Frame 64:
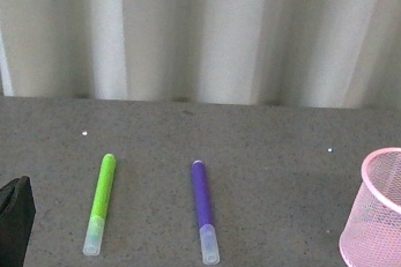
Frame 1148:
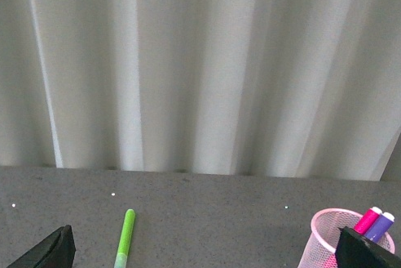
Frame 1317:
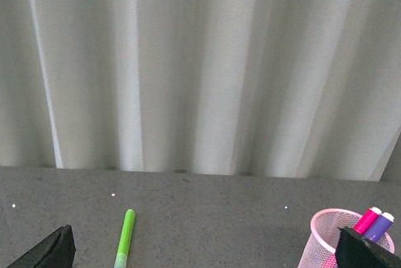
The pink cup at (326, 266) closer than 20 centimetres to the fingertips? no
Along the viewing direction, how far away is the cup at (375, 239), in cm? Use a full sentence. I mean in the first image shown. The camera sees the cup at (375, 239) at a depth of 39.0 centimetres.
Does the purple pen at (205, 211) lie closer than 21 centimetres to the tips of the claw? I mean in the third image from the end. no
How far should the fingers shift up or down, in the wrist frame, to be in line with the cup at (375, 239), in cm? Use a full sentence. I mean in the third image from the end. To bring the jaws onto the cup at (375, 239) vertically in the wrist view, the gripper should travel 22.8 centimetres down.
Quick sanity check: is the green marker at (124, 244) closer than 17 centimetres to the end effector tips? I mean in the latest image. no
